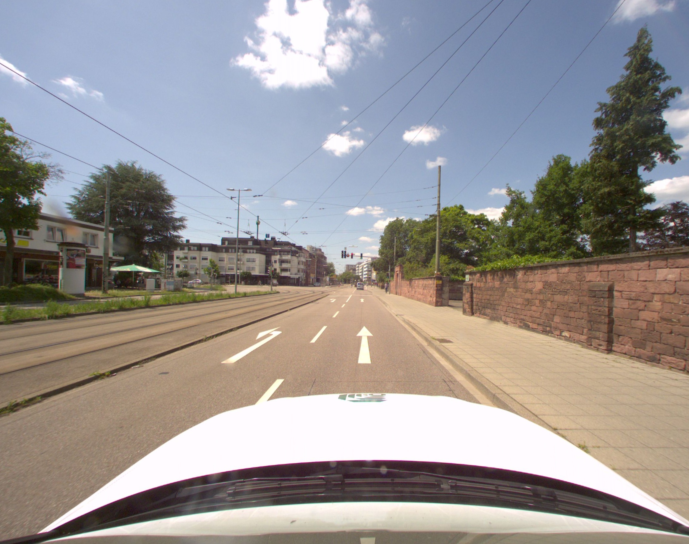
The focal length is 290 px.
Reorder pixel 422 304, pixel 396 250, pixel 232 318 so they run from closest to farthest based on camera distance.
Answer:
1. pixel 232 318
2. pixel 422 304
3. pixel 396 250

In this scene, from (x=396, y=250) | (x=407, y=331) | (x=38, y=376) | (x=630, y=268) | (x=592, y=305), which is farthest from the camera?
(x=396, y=250)

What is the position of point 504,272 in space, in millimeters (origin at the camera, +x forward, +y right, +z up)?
(10129, 5711, -33)

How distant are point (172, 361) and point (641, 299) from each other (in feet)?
29.2

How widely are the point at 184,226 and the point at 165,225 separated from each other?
6735 millimetres

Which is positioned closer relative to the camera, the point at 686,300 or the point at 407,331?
the point at 686,300

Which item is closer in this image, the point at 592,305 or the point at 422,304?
the point at 592,305

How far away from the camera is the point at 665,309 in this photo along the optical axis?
458 centimetres

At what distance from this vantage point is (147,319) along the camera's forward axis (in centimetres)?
1185

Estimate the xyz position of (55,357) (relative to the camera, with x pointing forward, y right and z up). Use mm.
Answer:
(5980, -5668, -1678)

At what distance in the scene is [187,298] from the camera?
1958 cm

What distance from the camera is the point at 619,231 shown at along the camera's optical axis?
11990mm

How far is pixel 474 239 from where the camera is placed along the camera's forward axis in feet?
131

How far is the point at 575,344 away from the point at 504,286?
397cm

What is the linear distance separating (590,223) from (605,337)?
9.59 m

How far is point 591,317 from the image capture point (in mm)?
5987

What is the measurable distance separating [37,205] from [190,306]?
11.9 metres

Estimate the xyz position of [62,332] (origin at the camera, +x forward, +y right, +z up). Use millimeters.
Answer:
(8655, -7967, -1714)

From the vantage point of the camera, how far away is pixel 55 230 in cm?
2875

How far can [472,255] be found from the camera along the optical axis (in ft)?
130

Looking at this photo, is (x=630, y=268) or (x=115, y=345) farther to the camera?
(x=115, y=345)

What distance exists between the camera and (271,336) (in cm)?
864

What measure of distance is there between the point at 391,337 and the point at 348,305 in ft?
42.2
